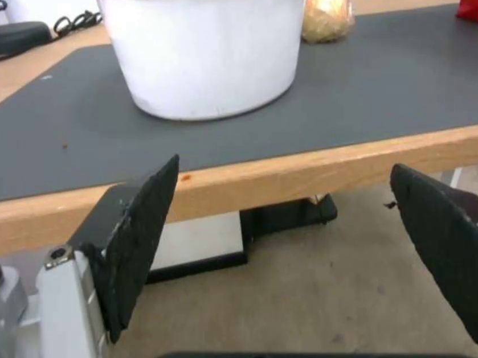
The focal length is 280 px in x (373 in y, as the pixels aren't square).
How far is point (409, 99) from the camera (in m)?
0.27
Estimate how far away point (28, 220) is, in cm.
19.6
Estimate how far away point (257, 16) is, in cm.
23.5
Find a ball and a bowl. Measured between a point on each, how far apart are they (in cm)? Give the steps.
Ball: at (327, 9), depth ≈ 40.9 cm
Bowl: at (205, 41), depth ≈ 22.9 cm
Difference in the image plane ≈ 17.5 cm
Depth difference = 40.9 - 22.9 = 18.0 cm
Total distance = sqrt(difference in the image plane^2 + depth difference^2) = sqrt(17.5^2 + 18.0^2) = 25.1 cm
